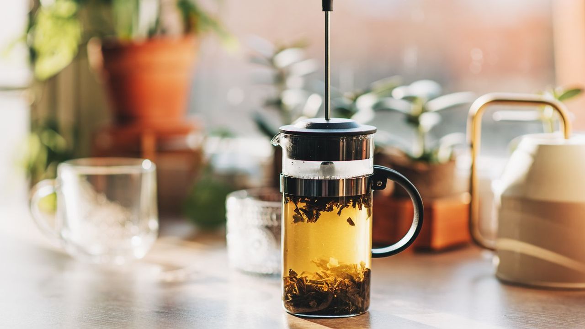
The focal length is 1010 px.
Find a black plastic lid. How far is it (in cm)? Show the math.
Pixel: (328, 128)
Opposite edges: (280, 127), (375, 128)
Size in pixels = √((375 − 280)² + (128 − 127)²) = 95 px
Real size ≈ 7.8 cm
Distance from the camera = focal length × real size / size in pixels = 1010 × 7.8 / 95 = 82.9 cm
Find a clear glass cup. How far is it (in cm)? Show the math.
Pixel: (102, 209)
Opposite edges: (30, 205), (156, 210)
Size in pixels = √((156 − 30)² + (210 − 205)²) = 126 px
Real size ≈ 13.1 cm
Distance from the camera = focal length × real size / size in pixels = 1010 × 13.1 / 126 = 105.0 cm
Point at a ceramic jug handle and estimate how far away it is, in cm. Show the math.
Pixel: (476, 144)
Opposite edges: (472, 239), (522, 93)
Size in pixels = √((522 − 472)² + (239 − 93)²) = 154 px
Real size ≈ 15.1 cm
Distance from the camera = focal length × real size / size in pixels = 1010 × 15.1 / 154 = 99.0 cm
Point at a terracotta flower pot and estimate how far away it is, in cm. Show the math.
Pixel: (150, 79)
Opposite edges: (112, 106), (196, 45)
Size in pixels = √((196 − 112)² + (106 − 45)²) = 104 px
Real size ≈ 13.3 cm
Distance from the camera = focal length × real size / size in pixels = 1010 × 13.3 / 104 = 129.2 cm
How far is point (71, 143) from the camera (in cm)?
143.9
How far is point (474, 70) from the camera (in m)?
1.218
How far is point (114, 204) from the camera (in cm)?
105.1
